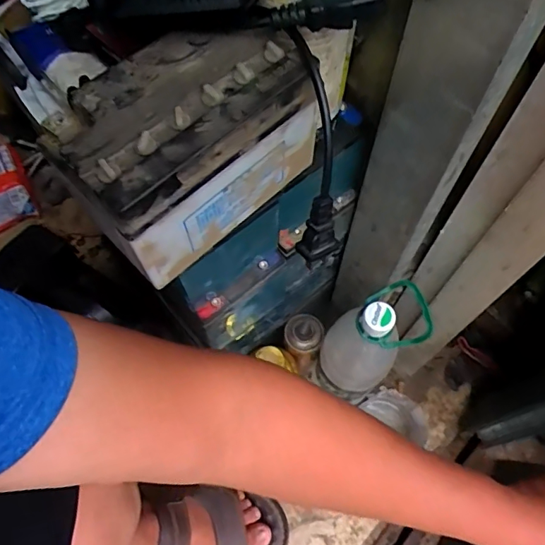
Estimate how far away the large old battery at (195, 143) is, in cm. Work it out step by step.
Edges: (87, 213), (293, 43)
Physical span: about 16.5 cm
Apparent span = sqrt((293 - 87)^2 + (213 - 43)^2) = 267 px
Focal length: about 490 px
Distance from the camera = focal length * physical span / apparent span = 490 * 16.5 / 267 = 30.3 cm
